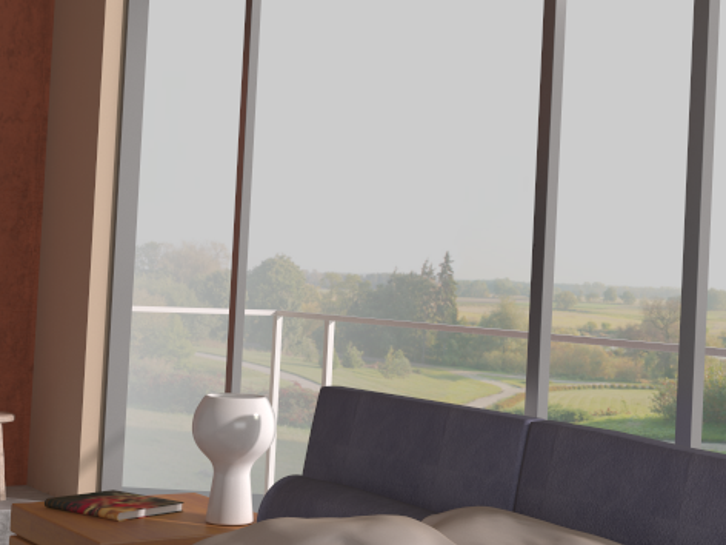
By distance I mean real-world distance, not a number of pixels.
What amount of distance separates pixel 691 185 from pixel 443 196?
19.4 metres

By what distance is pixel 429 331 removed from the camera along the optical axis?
2245 cm

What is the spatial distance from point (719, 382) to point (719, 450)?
1.10 meters

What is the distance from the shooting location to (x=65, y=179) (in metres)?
5.96

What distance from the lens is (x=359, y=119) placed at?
22.6 meters

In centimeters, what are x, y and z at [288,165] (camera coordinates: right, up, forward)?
(-122, 177, 2276)

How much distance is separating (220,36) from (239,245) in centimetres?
1850

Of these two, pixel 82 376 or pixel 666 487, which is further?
pixel 82 376

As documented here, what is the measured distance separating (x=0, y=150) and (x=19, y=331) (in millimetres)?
793

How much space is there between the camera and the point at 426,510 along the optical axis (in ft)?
9.64

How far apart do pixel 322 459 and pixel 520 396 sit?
1907cm

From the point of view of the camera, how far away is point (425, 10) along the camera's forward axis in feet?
73.9

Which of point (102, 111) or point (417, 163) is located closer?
point (102, 111)

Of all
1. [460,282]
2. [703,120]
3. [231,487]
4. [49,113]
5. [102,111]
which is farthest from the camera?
[460,282]

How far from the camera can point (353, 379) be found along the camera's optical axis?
74.1 ft

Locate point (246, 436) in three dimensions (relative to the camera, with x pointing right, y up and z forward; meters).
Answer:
(-0.30, -0.43, 3.64)

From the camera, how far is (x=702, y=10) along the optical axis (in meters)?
3.08

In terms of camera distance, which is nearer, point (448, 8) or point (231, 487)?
point (231, 487)

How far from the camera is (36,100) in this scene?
613cm

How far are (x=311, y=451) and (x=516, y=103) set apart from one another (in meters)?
19.3

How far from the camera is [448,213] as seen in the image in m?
22.5

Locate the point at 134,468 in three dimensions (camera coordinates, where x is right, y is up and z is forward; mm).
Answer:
(-3737, -3226, 22976)

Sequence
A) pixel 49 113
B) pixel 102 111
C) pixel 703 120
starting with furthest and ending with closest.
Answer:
pixel 49 113 → pixel 102 111 → pixel 703 120
